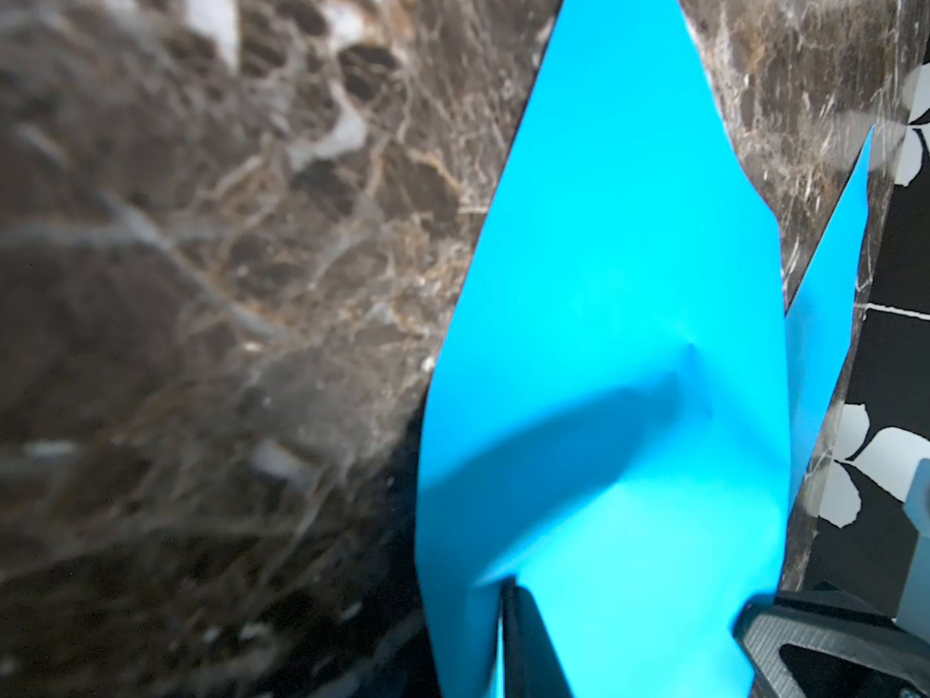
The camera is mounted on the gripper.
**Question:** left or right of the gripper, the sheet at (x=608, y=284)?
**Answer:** Right, that's it.

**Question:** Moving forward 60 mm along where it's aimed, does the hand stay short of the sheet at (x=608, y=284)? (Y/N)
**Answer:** N

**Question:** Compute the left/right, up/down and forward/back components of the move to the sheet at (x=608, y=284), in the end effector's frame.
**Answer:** Go 29 mm to the right, 48 mm up and 37 mm forward.

